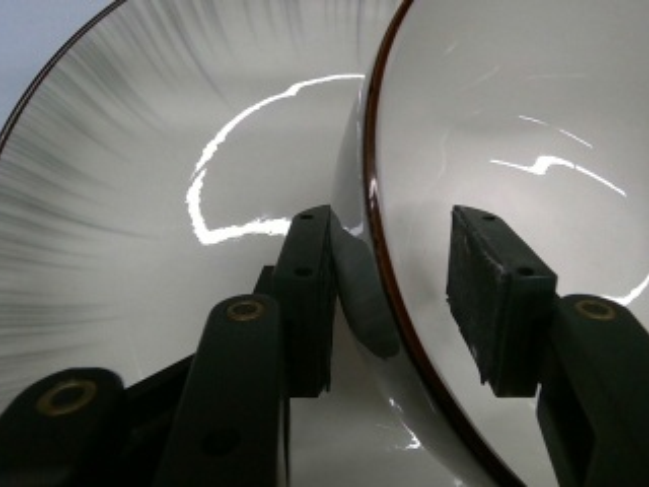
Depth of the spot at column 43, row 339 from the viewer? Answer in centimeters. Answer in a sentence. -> Relative to the camera, the spot at column 43, row 339 sits at a depth of 9.4 cm.
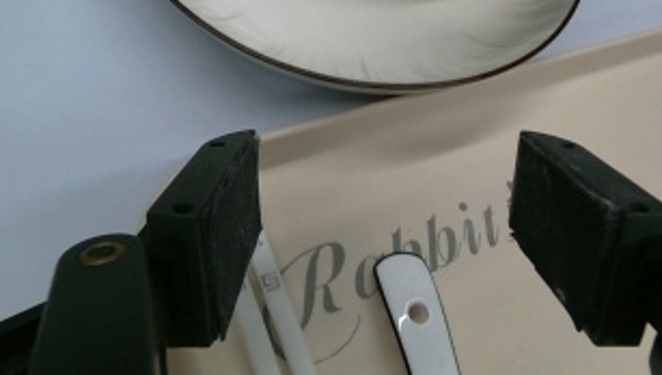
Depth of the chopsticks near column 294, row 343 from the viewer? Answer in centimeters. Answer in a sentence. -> Relative to the camera, the chopsticks near column 294, row 343 sits at a depth of 13.8 cm.
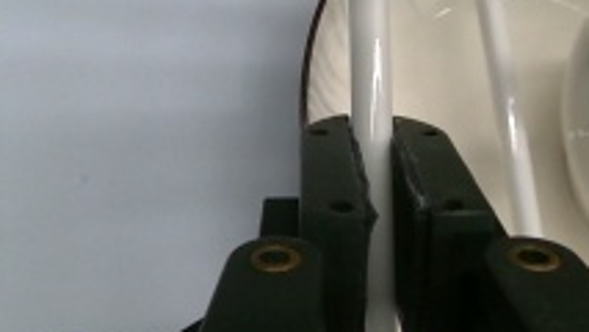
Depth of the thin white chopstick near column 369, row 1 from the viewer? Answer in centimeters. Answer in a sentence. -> Relative to the camera, the thin white chopstick near column 369, row 1 sits at a depth of 11.1 cm.
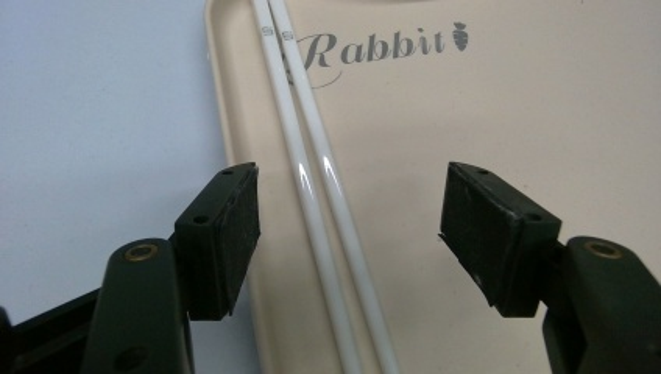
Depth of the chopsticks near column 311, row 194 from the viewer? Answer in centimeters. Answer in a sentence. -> Relative to the camera, the chopsticks near column 311, row 194 sits at a depth of 13.0 cm.
